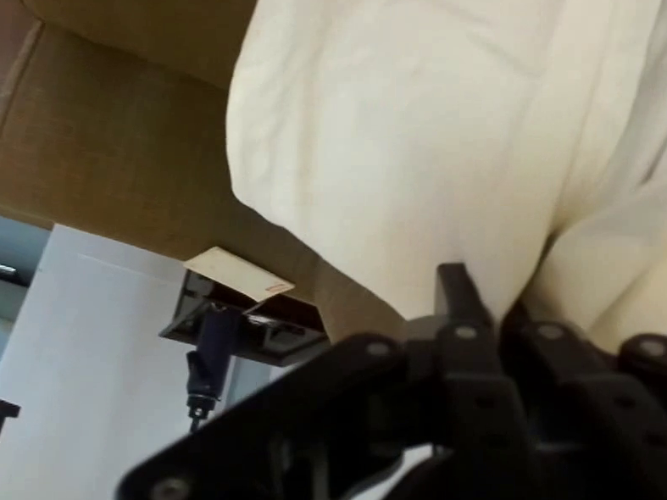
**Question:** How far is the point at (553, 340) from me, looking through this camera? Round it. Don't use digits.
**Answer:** five inches

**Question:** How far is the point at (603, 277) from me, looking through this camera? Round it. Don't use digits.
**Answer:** six inches

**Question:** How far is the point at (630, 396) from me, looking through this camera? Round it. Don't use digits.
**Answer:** four inches

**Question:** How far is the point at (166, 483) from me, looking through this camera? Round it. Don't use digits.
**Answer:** three inches

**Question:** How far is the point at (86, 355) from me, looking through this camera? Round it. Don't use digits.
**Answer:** one hundred thirty-seven inches

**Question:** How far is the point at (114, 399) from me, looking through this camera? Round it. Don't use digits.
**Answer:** one hundred thirty-four inches

